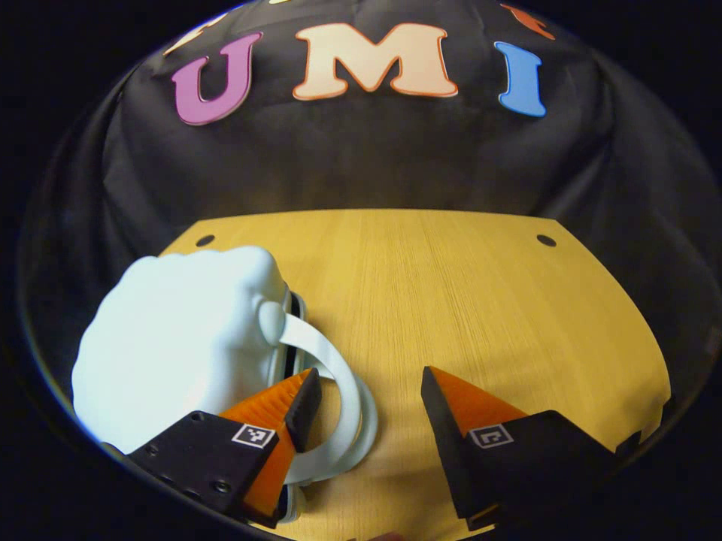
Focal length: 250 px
**Question:** Tell me the distance between the camera and pixel column 268, row 422. Tell me briefly.
**Answer:** About 7.9 cm from the camera.

**Question:** quick check: pixel column 415, row 105 or pixel column 295, row 213 closer to cam? Answer in a sentence.
**Answer:** Pixel column 415, row 105 is nearer the lens.

**Question:** How far away from the viewer does pixel column 301, row 137 sit? Answer in a sentence.
**Answer:** Pixel column 301, row 137 sits about 45.1 cm away.

**Question:** How far into the scene is pixel column 560, row 243, counting from the camera? Tell me briefly.
**Answer:** About 42.7 cm from the camera.

**Question:** Which is at less depth: pixel column 507, row 341 or pixel column 187, row 241? Answer in a sentence.
**Answer:** That would be pixel column 507, row 341.

**Question:** What distance separates pixel column 560, row 243 from pixel column 301, row 137? Answer in a sentence.
**Answer:** The distance is about 66.7 cm.

**Question:** Please compute the straight-line distance between pixel column 268, row 422 and pixel column 187, row 241. Tell me briefly.
**Answer:** Approximately 62.9 cm.

**Question:** How far does pixel column 415, row 105 sit from pixel column 507, row 341? Tell me briefly.
**Answer:** Roughly 52.1 cm in a straight line.

